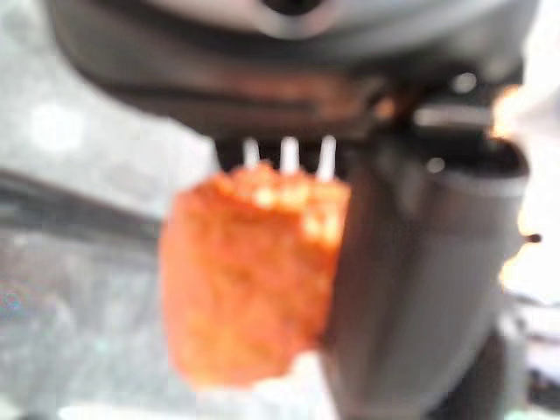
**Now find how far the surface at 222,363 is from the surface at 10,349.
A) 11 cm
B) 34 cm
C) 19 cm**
C)

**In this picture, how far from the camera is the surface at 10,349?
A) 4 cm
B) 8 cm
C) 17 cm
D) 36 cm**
C)

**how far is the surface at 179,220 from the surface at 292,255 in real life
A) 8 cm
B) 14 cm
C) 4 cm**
C)

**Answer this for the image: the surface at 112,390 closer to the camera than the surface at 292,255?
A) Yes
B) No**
B)

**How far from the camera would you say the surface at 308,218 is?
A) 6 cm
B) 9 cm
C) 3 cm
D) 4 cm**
B)

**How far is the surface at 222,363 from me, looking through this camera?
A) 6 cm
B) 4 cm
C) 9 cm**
C)

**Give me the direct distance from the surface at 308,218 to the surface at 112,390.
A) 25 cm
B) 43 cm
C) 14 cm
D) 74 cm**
A)

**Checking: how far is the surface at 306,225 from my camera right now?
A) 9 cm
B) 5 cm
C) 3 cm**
A)

